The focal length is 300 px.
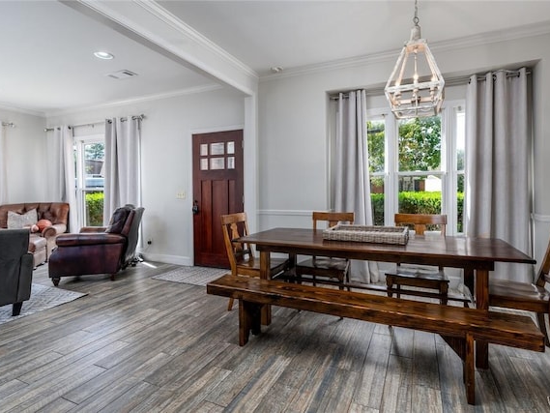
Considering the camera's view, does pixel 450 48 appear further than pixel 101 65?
No

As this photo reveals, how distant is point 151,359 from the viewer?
2.14 metres

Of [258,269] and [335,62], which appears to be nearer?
[258,269]

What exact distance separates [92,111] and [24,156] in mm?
1684

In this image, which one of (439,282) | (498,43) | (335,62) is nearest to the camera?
(439,282)

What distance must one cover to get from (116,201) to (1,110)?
2.78 metres

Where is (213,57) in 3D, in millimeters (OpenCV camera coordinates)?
(-681, -1647, 3378)

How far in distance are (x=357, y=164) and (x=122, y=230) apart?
3263 mm

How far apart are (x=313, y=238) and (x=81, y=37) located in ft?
10.1

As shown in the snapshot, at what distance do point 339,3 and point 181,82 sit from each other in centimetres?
270

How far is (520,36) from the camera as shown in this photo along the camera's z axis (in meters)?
2.97

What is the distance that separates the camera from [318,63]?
3769 mm

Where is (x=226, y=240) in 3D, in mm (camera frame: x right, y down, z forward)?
(-432, 305, 2746)

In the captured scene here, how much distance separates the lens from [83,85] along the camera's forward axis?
4589 millimetres

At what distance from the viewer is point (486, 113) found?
10.4 ft

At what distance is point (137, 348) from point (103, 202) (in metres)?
4.07

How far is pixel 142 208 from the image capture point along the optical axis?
455 centimetres

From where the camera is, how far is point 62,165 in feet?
19.7

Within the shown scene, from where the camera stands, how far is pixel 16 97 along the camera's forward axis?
5.19 metres

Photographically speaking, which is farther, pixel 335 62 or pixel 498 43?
pixel 335 62

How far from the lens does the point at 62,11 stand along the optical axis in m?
2.68

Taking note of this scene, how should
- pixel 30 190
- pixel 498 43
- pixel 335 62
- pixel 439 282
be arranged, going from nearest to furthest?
1. pixel 439 282
2. pixel 498 43
3. pixel 335 62
4. pixel 30 190

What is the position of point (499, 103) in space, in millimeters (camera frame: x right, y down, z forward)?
(2361, -1078, 3126)
